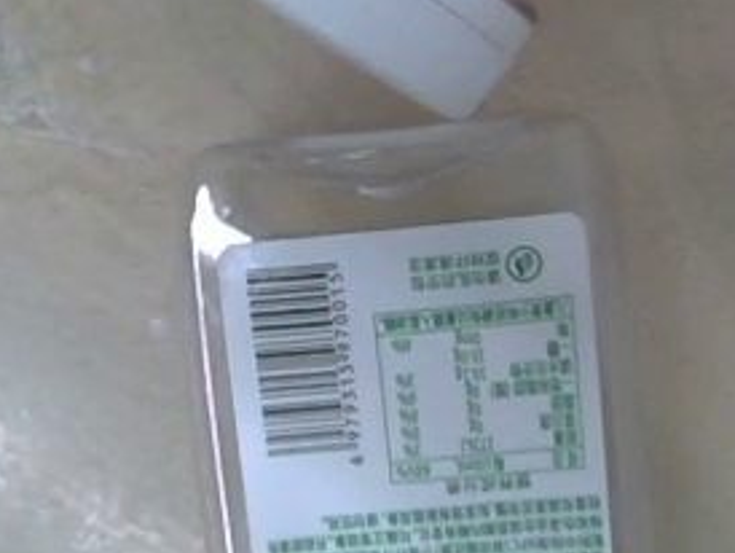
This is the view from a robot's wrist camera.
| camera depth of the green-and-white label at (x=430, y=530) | 15.5 centimeters. |
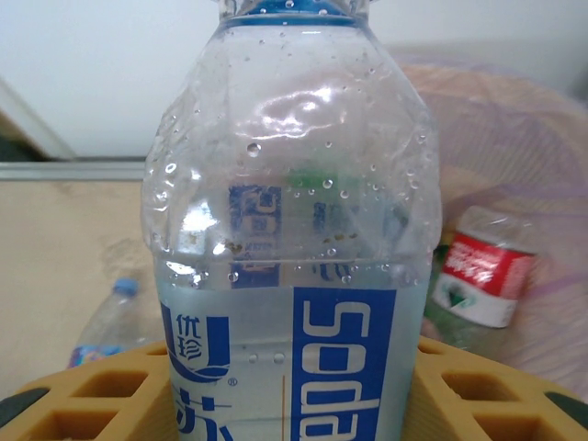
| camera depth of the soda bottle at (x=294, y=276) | 6.0 centimeters. |
